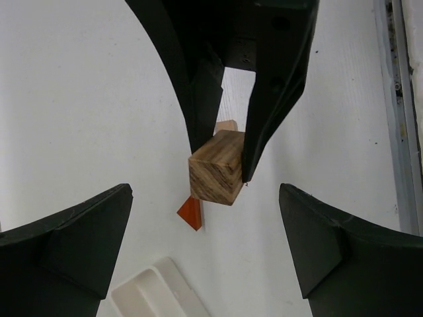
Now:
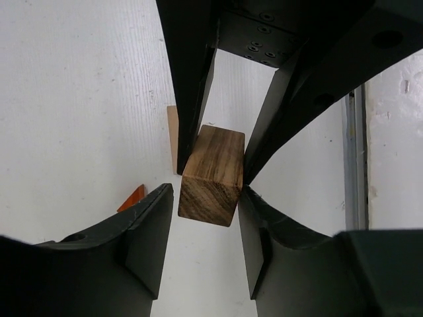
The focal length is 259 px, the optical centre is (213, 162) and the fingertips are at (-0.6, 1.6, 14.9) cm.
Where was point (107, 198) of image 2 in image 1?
[169, 202]
